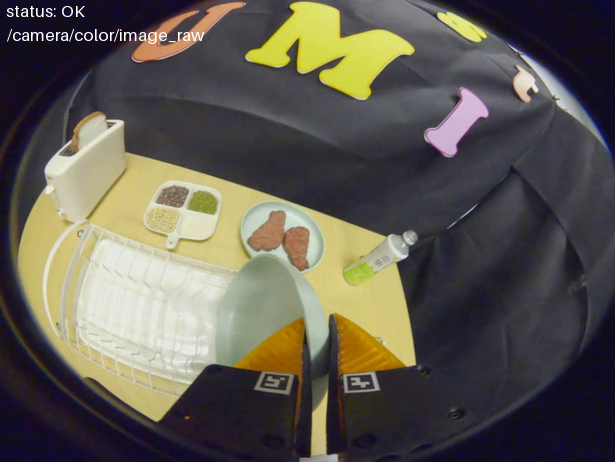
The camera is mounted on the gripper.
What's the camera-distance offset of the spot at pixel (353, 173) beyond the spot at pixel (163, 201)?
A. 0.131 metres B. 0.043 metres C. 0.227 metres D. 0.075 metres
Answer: C. 0.227 metres
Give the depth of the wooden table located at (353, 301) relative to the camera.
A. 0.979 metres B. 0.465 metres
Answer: B. 0.465 metres
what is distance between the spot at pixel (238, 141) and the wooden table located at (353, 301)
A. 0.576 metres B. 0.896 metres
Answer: A. 0.576 metres
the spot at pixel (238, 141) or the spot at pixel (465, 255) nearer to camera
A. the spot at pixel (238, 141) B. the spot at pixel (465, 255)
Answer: A. the spot at pixel (238, 141)
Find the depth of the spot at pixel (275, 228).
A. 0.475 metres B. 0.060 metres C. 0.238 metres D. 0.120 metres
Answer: A. 0.475 metres
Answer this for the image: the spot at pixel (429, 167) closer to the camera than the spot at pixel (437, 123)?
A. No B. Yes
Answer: A. No
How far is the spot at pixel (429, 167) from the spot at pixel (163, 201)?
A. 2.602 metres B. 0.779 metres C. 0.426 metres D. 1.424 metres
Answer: B. 0.779 metres
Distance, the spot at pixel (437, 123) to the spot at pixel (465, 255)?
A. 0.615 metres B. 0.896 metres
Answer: A. 0.615 metres
